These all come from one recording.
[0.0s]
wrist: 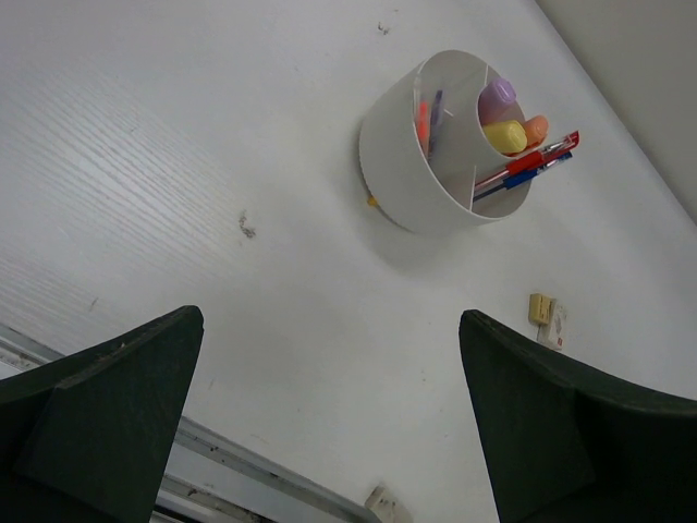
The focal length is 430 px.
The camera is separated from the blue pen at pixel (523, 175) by 37.2 centimetres.
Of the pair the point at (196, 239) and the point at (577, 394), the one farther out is the point at (196, 239).
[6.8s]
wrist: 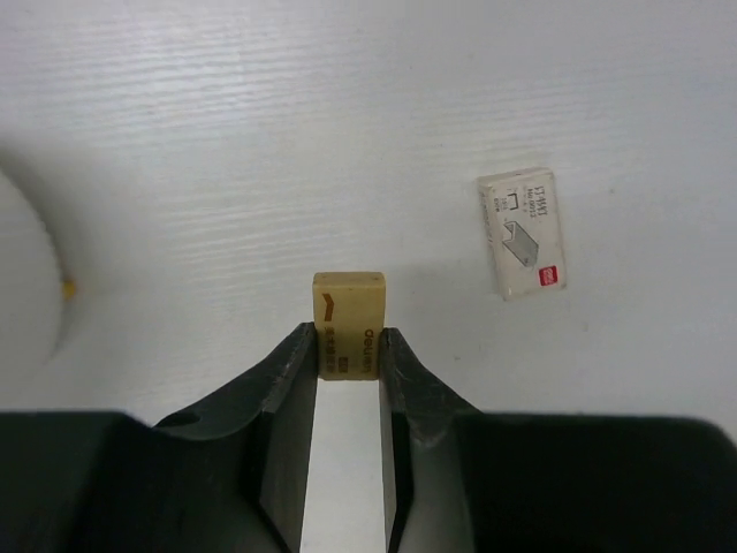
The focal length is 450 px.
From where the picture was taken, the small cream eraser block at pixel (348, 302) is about 13.5 centimetres away.
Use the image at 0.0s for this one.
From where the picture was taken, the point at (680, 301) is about 71.7 centimetres away.
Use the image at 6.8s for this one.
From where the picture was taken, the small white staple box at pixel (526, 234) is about 20.0 centimetres away.
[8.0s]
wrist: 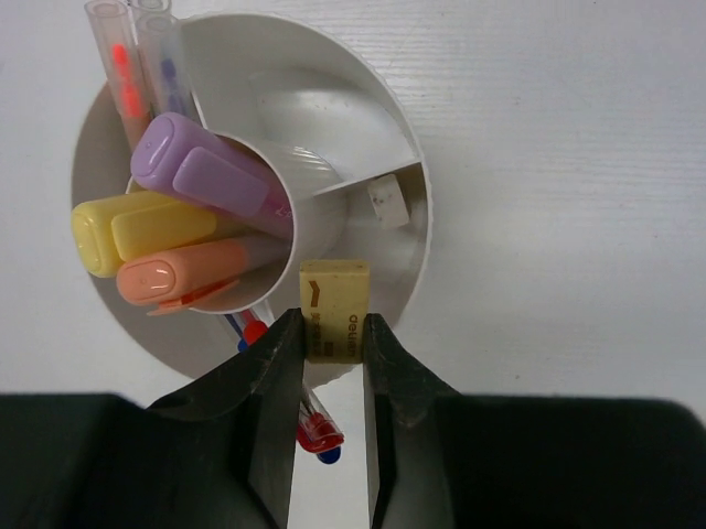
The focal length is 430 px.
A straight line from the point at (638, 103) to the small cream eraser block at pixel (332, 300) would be 19.8 centimetres long.
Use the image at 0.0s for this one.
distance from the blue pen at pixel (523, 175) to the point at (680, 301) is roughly 55.7 centimetres
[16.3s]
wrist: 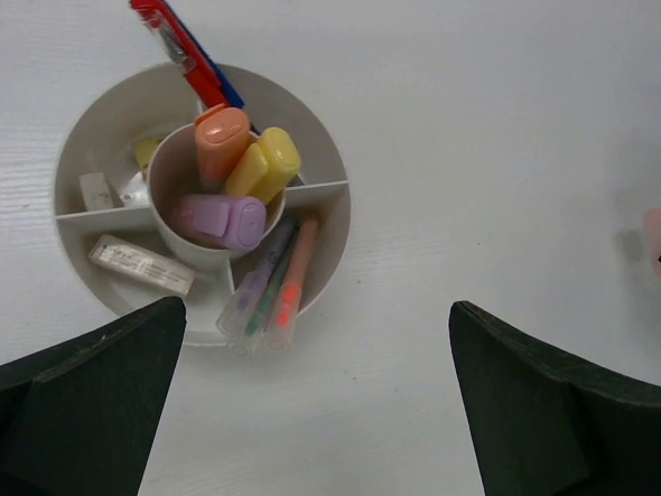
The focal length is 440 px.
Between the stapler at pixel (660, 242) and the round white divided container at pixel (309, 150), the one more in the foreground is the round white divided container.
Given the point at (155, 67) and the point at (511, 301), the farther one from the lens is the point at (511, 301).
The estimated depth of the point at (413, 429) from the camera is 33.4 centimetres.
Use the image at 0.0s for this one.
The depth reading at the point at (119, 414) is 9.6 centimetres.
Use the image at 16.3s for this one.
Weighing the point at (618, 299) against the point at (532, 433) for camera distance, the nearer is the point at (532, 433).
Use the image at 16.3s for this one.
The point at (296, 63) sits 34.7 centimetres from the camera.
